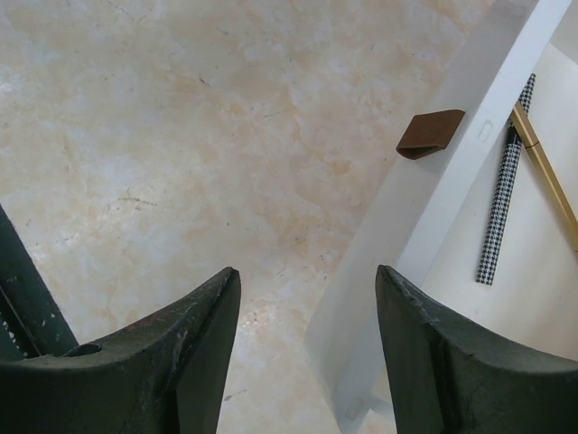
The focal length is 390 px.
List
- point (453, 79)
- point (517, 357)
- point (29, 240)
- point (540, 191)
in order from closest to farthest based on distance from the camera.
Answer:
point (517, 357) < point (453, 79) < point (540, 191) < point (29, 240)

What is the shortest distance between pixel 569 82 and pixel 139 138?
33.0 centimetres

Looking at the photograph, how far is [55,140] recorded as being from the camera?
1.120ft

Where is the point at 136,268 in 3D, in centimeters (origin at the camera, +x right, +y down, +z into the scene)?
(-13.2, 4.5, 35.0)

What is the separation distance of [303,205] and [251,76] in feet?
0.425

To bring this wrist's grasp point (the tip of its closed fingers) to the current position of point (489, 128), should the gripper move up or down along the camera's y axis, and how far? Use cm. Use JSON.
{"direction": "up", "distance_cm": 5.8}

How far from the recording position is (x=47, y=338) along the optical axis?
34.3 centimetres

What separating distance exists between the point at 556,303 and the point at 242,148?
0.275 m

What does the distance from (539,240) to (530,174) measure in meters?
0.040

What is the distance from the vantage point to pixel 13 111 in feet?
1.105

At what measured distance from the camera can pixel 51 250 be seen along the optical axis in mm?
340

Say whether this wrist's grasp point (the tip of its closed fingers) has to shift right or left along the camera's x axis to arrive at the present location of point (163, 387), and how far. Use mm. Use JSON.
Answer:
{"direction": "left", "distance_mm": 31}

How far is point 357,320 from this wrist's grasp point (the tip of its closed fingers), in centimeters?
3.1

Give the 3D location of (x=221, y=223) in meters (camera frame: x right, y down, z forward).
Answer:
(-0.060, 0.006, 0.361)

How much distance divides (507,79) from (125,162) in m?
0.302

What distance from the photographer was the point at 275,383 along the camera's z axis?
367 mm

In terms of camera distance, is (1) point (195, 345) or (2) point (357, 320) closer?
(1) point (195, 345)

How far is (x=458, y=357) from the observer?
6.7 cm

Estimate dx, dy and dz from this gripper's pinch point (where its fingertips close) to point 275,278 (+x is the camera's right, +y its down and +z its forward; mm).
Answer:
(-19, 36, 220)

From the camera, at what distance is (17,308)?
1.117 ft

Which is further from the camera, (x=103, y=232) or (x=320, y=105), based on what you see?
(x=320, y=105)

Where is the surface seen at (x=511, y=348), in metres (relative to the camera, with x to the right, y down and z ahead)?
(0.043, 0.026, 0.072)

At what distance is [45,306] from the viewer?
34.4cm

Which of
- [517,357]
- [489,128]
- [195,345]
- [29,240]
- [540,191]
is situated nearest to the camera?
[517,357]

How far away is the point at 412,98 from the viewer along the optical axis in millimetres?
391

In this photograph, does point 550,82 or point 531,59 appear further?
point 550,82

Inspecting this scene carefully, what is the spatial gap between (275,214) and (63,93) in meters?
0.207
